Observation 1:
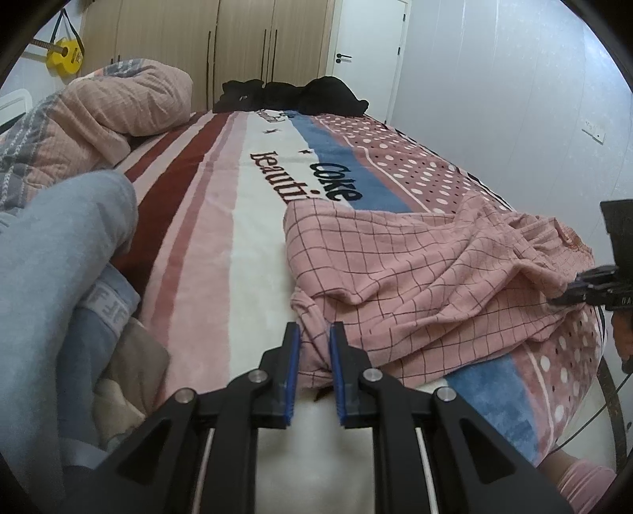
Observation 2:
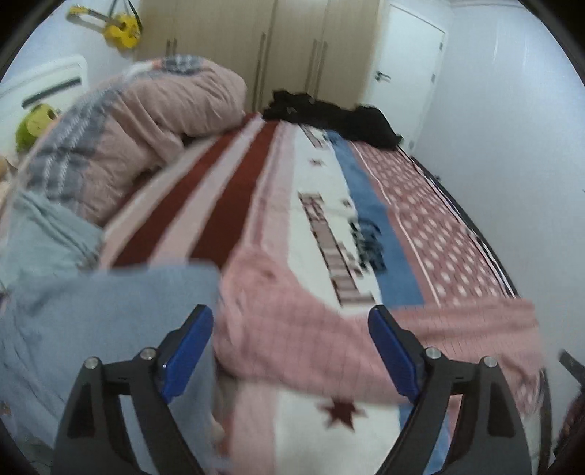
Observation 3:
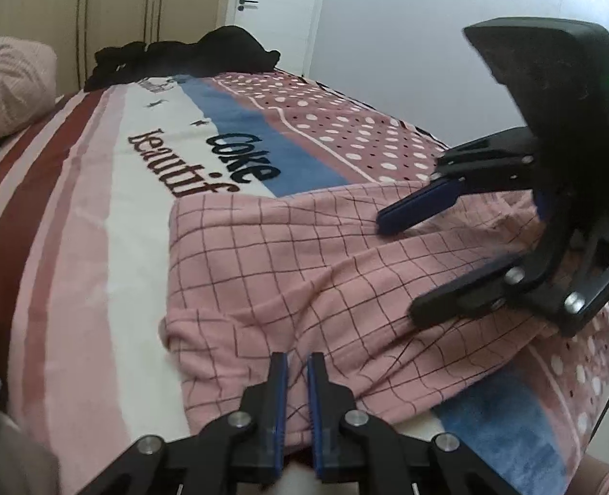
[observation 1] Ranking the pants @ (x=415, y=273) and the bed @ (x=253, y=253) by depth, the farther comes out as the bed.
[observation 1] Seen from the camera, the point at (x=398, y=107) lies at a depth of 229.6 cm.
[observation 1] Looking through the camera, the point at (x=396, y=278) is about 16.3 cm away.
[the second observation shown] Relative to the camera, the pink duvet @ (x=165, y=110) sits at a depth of 43.7 cm.
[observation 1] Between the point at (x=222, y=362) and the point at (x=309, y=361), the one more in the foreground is the point at (x=309, y=361).
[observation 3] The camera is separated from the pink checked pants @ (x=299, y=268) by 15.6 cm.
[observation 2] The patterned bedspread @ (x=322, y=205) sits 46.5 cm from the camera.
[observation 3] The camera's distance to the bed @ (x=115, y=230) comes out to 19.8 cm.
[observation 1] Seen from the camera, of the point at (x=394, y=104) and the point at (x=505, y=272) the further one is the point at (x=394, y=104).
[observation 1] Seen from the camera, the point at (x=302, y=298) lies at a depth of 14.0 cm.
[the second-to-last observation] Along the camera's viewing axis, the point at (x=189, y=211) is 40.0 cm out.
